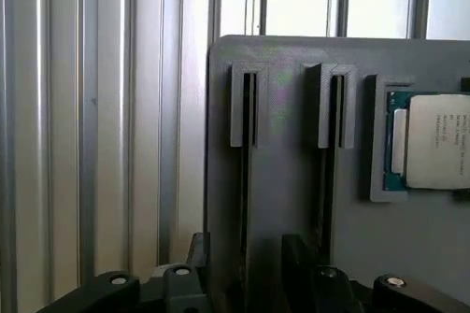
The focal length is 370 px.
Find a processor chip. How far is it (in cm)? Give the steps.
Location: (448, 129)
Edge pixels: (446, 189), (450, 95)
Size in pixels = sqrt((450 - 446)**2 + (189 - 95)**2) = 94 px
True size ~ 4.2 cm
Depth = focal length * true size / size in pixels = 370 * 4.2 / 94 = 16.5 cm
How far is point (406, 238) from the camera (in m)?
0.178
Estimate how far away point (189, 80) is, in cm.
17.8
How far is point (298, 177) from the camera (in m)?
0.175
